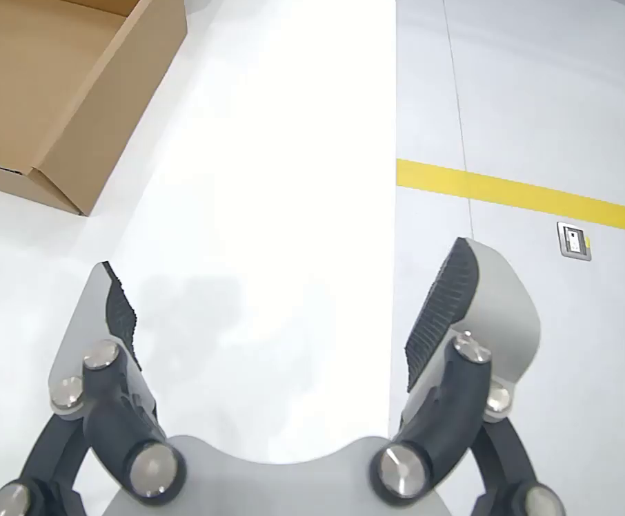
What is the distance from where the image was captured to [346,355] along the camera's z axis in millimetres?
234

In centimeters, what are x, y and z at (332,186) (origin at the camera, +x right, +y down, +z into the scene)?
(1.5, -5.7, 26.4)

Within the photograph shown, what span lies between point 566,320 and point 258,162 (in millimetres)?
1017

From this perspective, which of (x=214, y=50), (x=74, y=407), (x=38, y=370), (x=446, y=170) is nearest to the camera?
(x=74, y=407)

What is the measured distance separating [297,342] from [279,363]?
18 millimetres

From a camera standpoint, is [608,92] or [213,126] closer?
[213,126]

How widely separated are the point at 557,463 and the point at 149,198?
107.0cm

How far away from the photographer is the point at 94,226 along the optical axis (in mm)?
226

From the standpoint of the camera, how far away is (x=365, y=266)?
0.253 metres

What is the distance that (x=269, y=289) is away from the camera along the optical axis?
23.7cm

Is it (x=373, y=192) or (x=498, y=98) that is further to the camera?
(x=498, y=98)

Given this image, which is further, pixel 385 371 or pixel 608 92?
pixel 608 92

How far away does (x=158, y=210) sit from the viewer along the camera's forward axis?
0.776 ft

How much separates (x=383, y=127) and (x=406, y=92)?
0.850 metres

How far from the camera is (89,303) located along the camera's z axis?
94mm

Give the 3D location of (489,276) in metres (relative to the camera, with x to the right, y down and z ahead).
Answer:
(0.045, 0.005, 0.088)

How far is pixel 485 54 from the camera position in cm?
110.5

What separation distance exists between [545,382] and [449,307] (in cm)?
99.7

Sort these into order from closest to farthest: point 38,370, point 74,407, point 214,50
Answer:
point 74,407 < point 38,370 < point 214,50

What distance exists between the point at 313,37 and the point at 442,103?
870mm

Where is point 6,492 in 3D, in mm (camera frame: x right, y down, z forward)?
(-61, 47, 63)

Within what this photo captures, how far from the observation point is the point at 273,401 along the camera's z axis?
0.220 metres

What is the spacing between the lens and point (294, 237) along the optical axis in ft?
0.816
